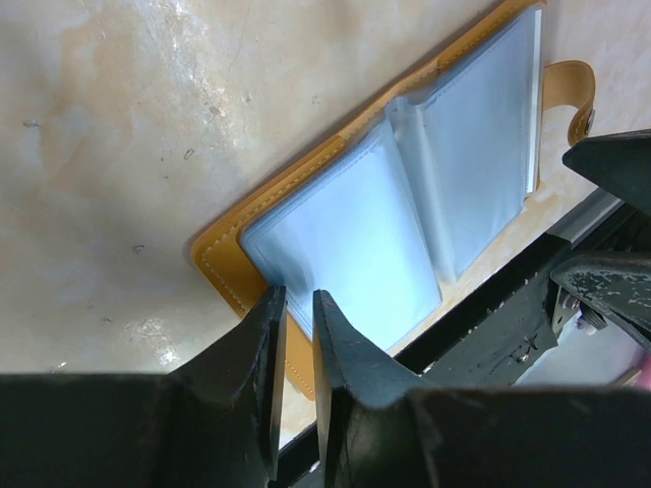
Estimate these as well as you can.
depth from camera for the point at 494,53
~15.6 centimeters

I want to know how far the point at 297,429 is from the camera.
~20.5 centimeters

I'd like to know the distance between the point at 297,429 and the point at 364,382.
~14.8 centimeters

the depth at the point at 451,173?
~16.7 centimeters

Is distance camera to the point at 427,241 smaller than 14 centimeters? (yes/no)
no

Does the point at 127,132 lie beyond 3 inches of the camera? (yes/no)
yes

